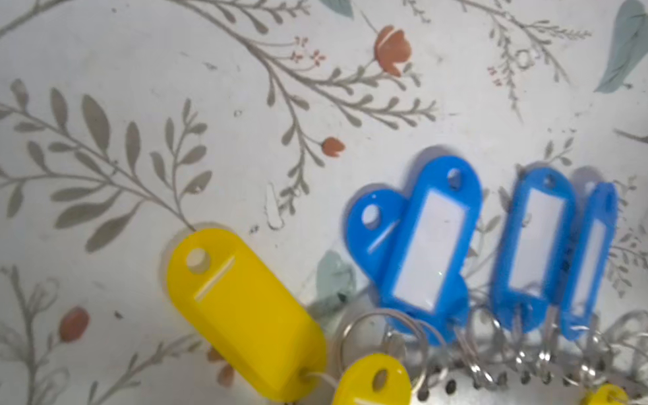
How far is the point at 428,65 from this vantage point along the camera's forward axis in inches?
5.16

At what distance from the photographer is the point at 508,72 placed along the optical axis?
0.142 meters

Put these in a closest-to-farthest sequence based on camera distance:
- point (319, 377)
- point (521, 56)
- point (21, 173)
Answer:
point (21, 173) → point (319, 377) → point (521, 56)

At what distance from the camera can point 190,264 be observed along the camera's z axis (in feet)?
0.340

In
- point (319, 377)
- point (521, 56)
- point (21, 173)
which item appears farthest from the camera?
point (521, 56)

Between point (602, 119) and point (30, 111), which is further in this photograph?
point (602, 119)

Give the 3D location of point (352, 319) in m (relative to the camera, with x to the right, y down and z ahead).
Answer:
(0.007, 0.031, 0.122)

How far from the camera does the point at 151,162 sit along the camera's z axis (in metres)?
0.102

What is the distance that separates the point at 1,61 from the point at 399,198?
3.92 inches

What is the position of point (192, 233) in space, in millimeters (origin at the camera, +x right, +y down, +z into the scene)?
(-33, 7, 106)

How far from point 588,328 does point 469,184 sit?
6.7 cm

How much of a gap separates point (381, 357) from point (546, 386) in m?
0.068

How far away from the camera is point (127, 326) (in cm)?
10.0

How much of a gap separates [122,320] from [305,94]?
0.227 feet

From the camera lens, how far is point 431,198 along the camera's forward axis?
0.127 meters

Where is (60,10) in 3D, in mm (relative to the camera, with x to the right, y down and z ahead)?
(-58, -39, 94)

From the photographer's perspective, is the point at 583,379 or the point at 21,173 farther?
the point at 583,379

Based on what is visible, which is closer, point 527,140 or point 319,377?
point 319,377

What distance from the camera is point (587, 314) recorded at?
0.491 feet

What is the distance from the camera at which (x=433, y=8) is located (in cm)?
13.1

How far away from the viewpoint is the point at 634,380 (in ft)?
0.550

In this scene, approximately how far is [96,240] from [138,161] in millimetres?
20

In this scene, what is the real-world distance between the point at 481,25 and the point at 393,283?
7.6 cm
